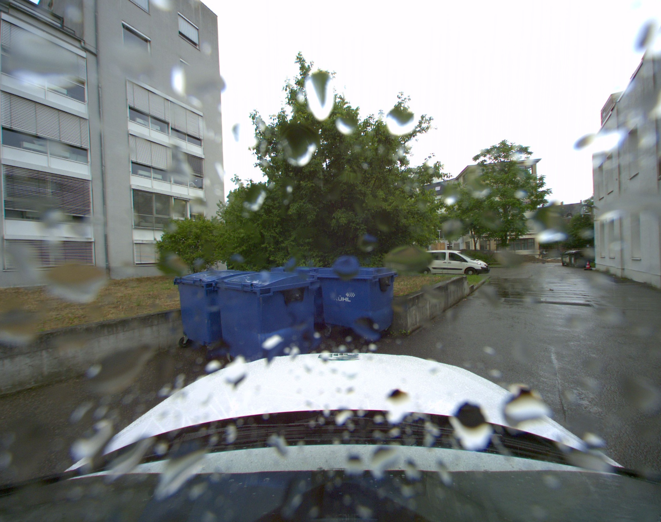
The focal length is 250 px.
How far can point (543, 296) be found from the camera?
8.90 m

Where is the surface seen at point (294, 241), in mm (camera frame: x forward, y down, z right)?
(8714, -620, -1439)

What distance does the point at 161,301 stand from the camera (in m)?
5.74

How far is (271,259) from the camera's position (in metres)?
8.21

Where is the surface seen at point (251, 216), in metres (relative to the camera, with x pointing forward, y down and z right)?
(8.51, -1.47, -2.88)

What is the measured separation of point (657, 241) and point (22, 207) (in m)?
25.4

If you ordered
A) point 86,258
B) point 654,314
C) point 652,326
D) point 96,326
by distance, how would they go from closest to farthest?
point 96,326
point 652,326
point 654,314
point 86,258

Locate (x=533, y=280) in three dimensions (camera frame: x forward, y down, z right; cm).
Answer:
(1321, 111, 1060)

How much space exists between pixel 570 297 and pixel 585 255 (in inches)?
667

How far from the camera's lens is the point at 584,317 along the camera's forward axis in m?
5.67

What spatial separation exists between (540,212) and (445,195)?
196 feet

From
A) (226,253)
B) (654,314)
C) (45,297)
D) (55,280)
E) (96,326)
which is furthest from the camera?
(55,280)

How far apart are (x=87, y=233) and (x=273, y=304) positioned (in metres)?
15.3

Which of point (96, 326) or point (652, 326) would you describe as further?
point (652, 326)

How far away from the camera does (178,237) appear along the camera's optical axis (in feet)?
39.1

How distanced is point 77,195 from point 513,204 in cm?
3564

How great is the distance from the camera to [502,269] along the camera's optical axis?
21.4m

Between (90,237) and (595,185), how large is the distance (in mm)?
30807

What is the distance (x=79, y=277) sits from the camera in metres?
12.2

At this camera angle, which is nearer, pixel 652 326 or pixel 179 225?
pixel 652 326

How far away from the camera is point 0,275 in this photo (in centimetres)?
1024

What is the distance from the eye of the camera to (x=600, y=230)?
52.5 feet

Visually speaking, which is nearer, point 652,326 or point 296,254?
point 652,326
